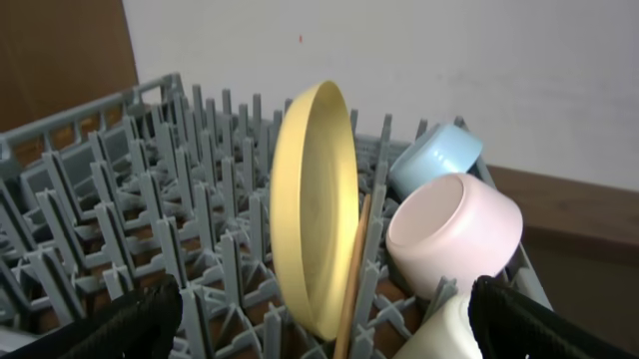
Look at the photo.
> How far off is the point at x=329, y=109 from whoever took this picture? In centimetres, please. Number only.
26.5
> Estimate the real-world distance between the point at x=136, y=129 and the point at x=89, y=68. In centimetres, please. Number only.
18.7
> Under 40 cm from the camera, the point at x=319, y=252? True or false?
True
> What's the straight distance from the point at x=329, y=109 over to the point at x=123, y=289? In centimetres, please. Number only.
19.7
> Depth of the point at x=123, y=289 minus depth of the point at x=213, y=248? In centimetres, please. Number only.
-11.7
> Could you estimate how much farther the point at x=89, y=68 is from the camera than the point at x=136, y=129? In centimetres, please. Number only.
7.6
